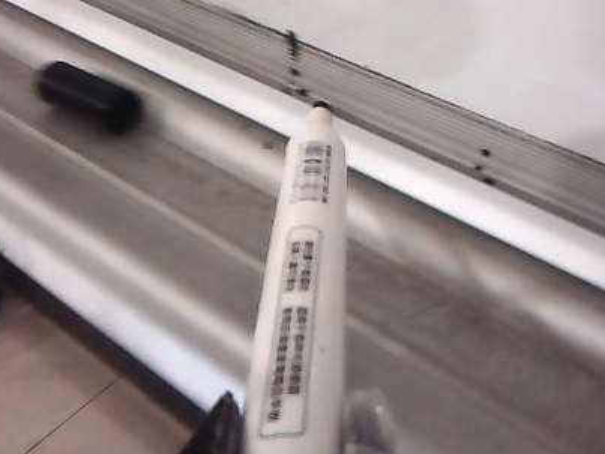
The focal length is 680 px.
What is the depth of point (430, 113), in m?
0.180
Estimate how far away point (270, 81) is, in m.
0.206
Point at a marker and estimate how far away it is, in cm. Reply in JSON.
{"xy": [293, 393], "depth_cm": 9.8}
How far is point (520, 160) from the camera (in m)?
0.169
